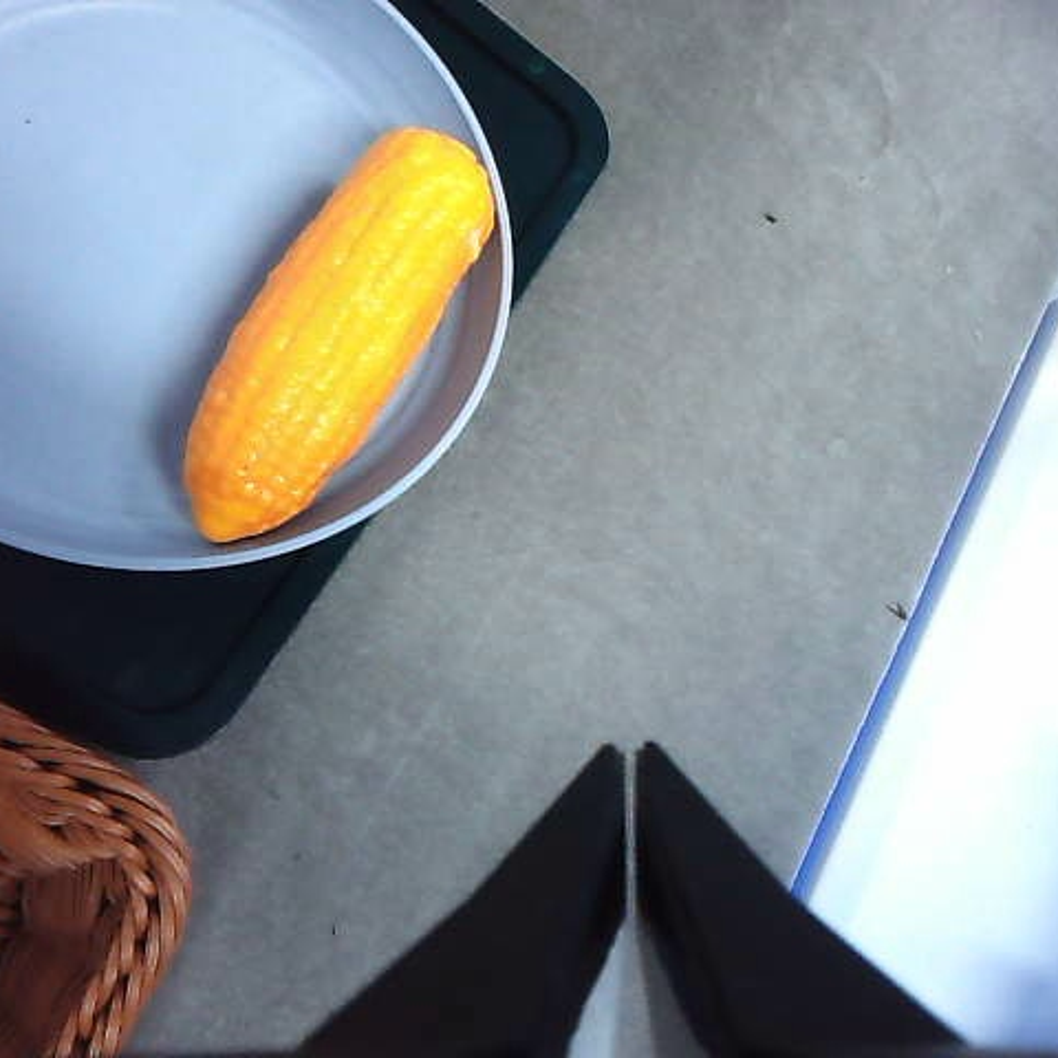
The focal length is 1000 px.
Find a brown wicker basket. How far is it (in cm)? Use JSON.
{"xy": [49, 865], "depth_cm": 25.1}
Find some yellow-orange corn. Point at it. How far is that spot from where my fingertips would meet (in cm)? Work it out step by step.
Where the fingertips would meet: pixel (639, 770), depth ≈ 12.3 cm
Yellow-orange corn: pixel (347, 309), depth ≈ 28.5 cm
Forward = object depth - fingertip depth = 28.5 - 12.3 = 16.2 cm
Right of the fingertips ≈ -8.2 cm
Down from the fingertips ≈ -9.2 cm
Straight-line distance = √(forward² + right² + down²) = √(16.2² + (-8.2)² + (-9.2)²) = 20.4 cm
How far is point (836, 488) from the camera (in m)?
0.393
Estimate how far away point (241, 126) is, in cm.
32.4
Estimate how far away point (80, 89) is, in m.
0.307
